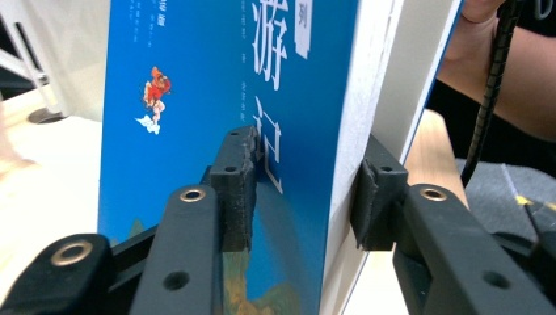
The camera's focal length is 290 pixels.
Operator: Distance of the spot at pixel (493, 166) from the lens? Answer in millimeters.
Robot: Approximately 1329 mm.
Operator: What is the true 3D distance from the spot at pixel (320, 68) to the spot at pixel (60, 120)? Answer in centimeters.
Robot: Approximately 40.7 cm.
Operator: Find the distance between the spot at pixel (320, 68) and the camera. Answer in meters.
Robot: Approximately 0.077 m.
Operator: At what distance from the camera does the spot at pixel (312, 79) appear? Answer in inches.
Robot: Approximately 3.2 in.
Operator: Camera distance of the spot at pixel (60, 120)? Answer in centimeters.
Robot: Approximately 36.2 cm.
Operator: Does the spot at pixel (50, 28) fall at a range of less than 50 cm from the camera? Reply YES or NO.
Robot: YES.
